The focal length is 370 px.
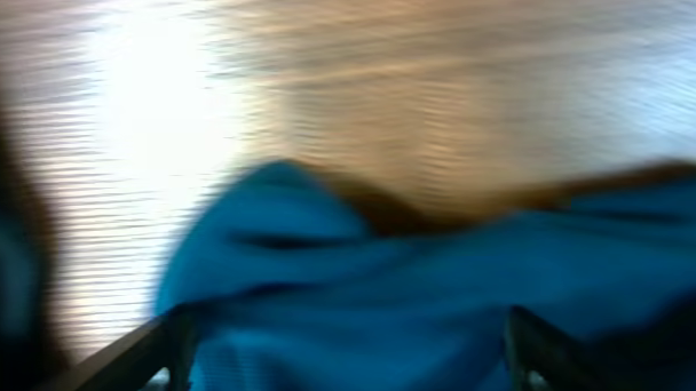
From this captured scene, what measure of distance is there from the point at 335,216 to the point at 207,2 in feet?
0.219

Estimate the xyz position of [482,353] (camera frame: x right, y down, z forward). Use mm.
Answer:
(45, 53, 124)

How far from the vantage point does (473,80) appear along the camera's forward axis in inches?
3.99

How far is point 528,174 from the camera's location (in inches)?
4.30

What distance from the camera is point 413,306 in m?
0.117

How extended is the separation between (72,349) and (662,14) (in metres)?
0.208

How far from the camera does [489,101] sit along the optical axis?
0.338 feet

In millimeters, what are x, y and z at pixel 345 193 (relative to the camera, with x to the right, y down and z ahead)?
(-1, -1, 112)

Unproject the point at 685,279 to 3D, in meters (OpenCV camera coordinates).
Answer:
(0.105, 0.026, 0.113)

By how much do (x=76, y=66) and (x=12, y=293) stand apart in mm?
71

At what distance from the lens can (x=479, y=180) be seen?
110mm

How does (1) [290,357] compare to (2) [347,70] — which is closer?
(2) [347,70]

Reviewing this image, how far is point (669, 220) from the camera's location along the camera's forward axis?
109mm

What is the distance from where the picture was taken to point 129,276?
0.121 m

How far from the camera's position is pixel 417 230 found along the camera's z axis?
115 millimetres

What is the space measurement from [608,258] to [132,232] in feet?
0.483

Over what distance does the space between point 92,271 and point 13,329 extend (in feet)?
0.090

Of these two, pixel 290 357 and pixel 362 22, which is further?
pixel 290 357

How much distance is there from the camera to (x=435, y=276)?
11.4 centimetres

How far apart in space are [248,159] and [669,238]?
0.420 feet
